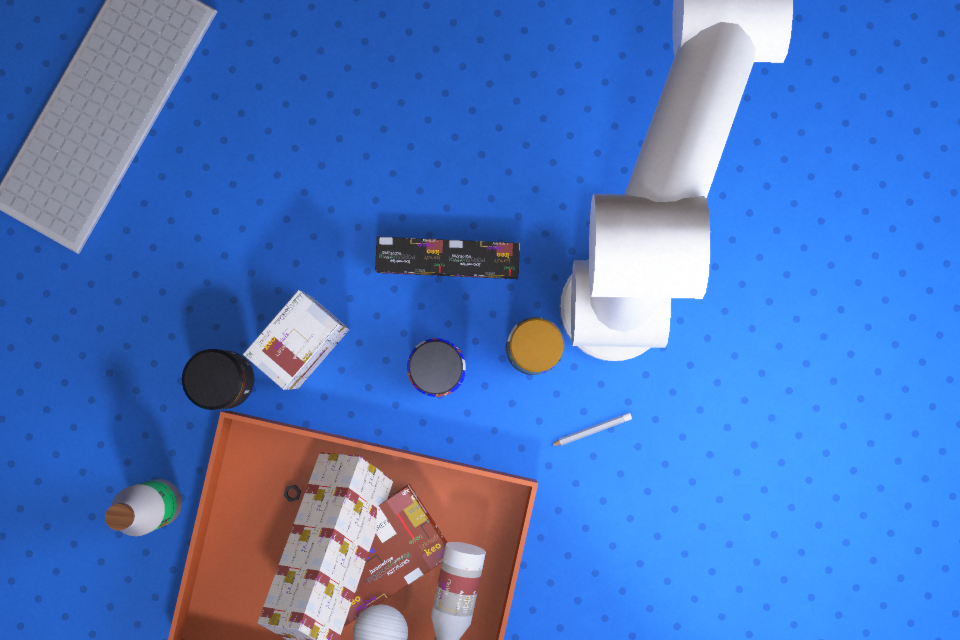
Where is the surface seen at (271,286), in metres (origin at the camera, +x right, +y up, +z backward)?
(-0.267, 0.043, -2.082)

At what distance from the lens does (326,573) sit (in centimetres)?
193.1

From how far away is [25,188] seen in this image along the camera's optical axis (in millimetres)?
2070

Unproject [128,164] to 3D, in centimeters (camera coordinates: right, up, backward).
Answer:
(-44.9, 19.9, -207.8)

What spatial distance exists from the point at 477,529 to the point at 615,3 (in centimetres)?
69.7

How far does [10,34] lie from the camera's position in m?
2.10

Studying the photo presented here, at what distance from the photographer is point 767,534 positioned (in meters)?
2.07

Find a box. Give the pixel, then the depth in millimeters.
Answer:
(296, 341), 1920 millimeters

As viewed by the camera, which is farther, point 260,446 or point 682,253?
point 260,446

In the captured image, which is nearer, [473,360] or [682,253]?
[682,253]

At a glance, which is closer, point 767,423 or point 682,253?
point 682,253

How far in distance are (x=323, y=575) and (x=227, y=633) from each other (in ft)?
0.70

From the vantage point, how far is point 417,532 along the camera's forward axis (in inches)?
78.90

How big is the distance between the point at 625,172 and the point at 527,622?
58.7cm

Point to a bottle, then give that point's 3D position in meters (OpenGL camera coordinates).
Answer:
(144,507), at (-0.392, -0.219, -1.901)

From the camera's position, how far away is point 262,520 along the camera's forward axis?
2067mm

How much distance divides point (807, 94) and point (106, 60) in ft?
2.95

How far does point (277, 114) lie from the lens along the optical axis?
2091 mm

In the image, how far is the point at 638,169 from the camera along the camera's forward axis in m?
1.66
